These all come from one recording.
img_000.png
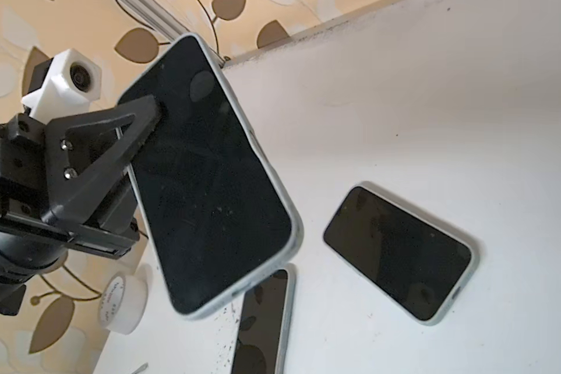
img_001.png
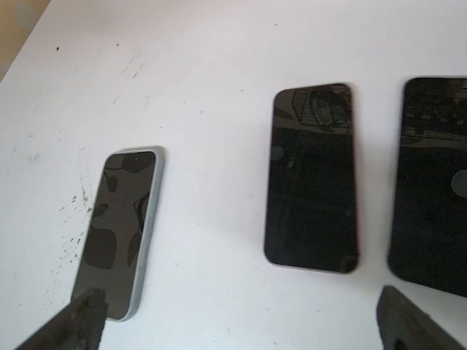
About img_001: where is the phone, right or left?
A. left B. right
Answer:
B
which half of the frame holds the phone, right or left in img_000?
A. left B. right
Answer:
B
